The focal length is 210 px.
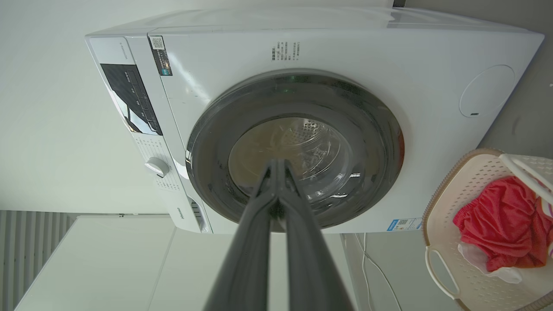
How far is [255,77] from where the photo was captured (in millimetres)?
372

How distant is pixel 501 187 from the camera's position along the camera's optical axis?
1.348 ft

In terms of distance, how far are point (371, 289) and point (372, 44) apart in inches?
52.92

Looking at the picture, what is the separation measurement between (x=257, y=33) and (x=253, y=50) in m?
0.027

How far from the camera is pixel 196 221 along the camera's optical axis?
0.684m

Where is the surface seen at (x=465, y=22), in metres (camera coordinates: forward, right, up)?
(0.398, 0.374, 0.257)

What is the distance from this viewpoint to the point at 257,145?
536 millimetres

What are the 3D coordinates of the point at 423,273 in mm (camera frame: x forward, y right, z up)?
(761, 545, -436)

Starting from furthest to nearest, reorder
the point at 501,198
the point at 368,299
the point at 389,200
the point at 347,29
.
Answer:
the point at 368,299 → the point at 389,200 → the point at 501,198 → the point at 347,29

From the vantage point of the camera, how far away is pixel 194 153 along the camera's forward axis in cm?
45.5

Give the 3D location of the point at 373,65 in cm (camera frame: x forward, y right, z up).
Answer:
(38.2, 17.9, 15.9)

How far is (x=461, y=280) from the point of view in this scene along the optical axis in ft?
1.479

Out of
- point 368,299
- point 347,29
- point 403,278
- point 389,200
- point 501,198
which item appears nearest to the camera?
point 347,29

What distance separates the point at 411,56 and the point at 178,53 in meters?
0.411

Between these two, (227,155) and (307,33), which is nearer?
(307,33)

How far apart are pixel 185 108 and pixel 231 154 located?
145mm

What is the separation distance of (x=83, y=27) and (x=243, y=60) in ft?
3.584

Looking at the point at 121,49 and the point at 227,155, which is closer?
the point at 121,49

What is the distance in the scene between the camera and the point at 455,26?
352 mm

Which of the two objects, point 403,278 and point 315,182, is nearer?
point 315,182

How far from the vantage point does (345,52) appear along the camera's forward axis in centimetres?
36.7

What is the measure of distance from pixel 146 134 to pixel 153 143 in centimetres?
2.7

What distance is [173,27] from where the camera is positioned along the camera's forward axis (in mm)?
371
